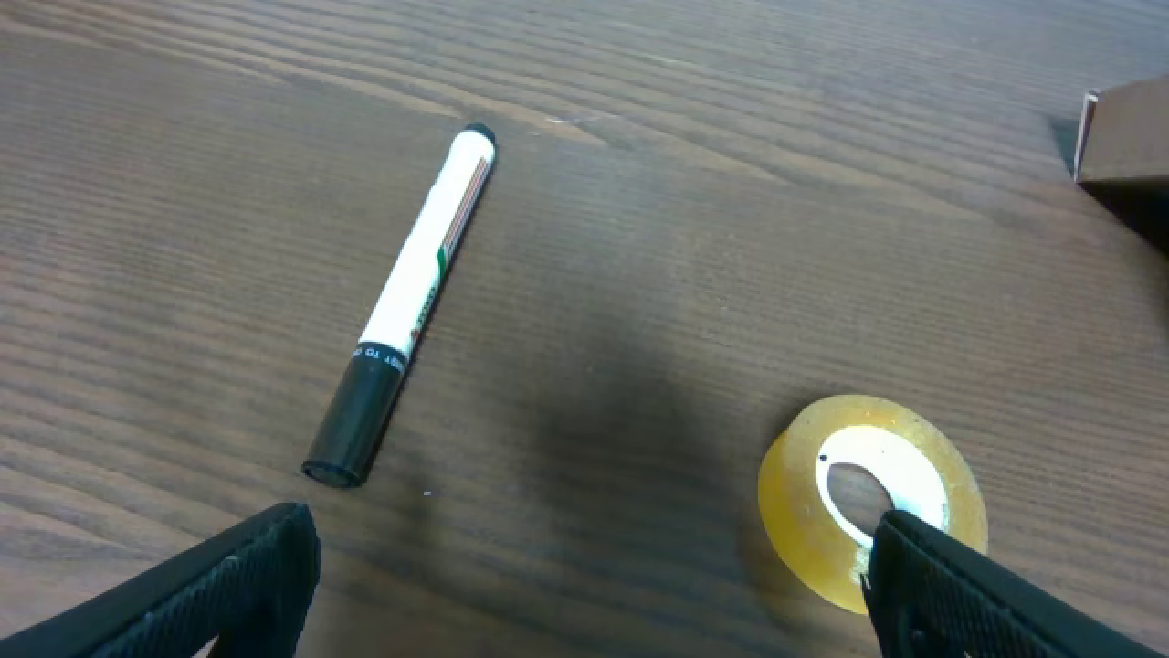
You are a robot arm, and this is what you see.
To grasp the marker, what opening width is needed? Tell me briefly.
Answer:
Approximately 1.5 centimeters.
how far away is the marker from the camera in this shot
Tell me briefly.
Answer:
Somewhere near 15.4 centimeters.
